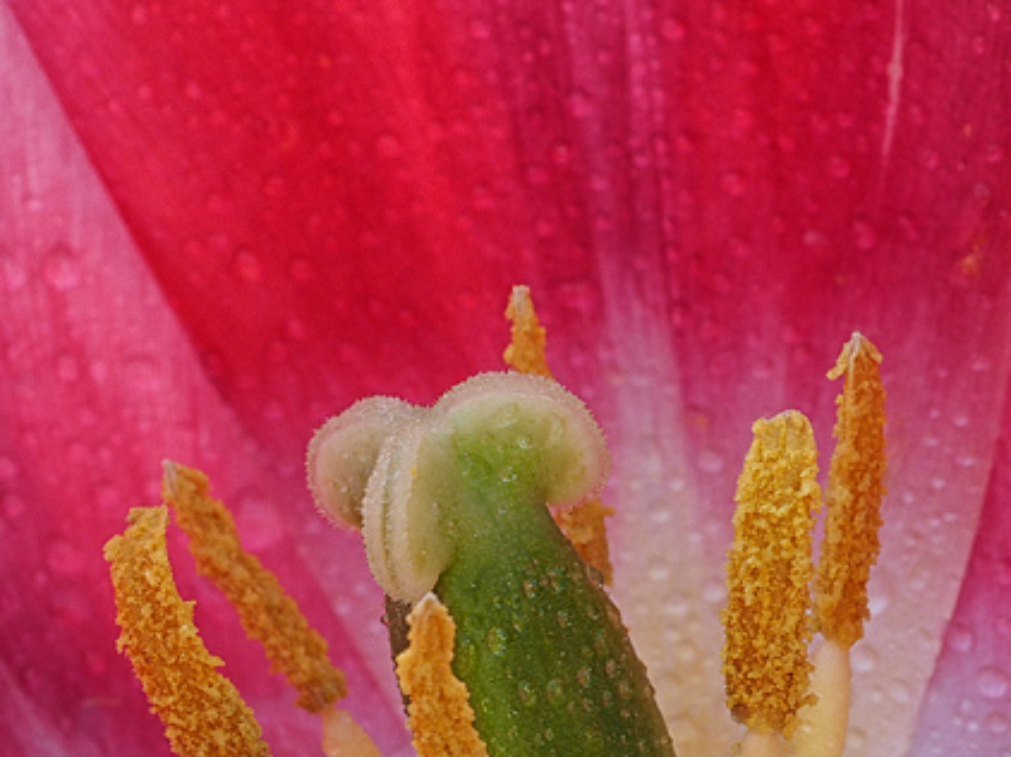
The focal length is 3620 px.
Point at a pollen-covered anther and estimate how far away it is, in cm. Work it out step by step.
Pixel: (772, 576)
Opposite edges: (760, 729), (784, 413)
Size in the image = √((784 − 760)² + (729 − 413)²) = 317 px
Actual size ≈ 1.2 cm
Distance from the camera = focal length × actual size ÷ size in the image = 3620 × 1.2 ÷ 317 = 13.7 cm
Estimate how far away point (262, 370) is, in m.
0.166
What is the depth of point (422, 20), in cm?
16.7
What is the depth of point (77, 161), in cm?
16.2
